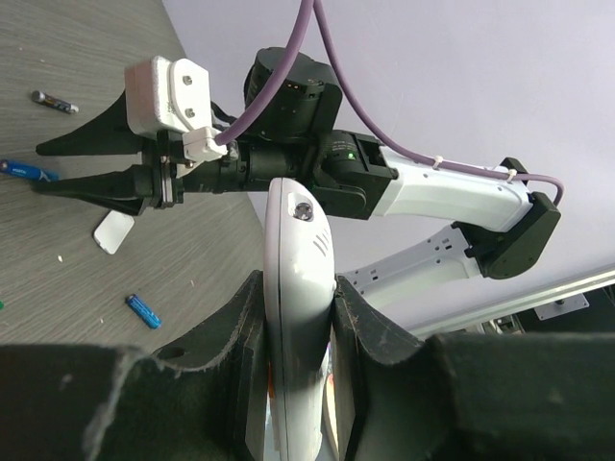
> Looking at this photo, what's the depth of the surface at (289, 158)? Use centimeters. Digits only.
32.5
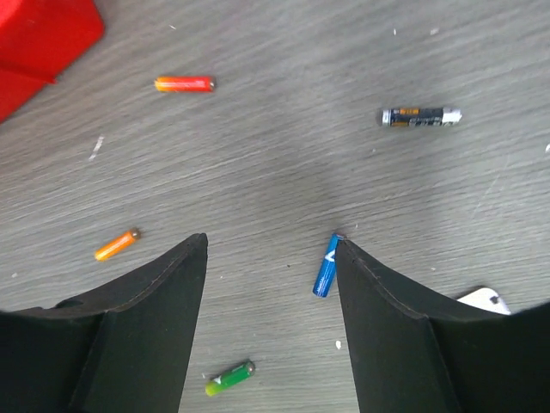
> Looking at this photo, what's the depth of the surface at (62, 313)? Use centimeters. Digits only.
6.4
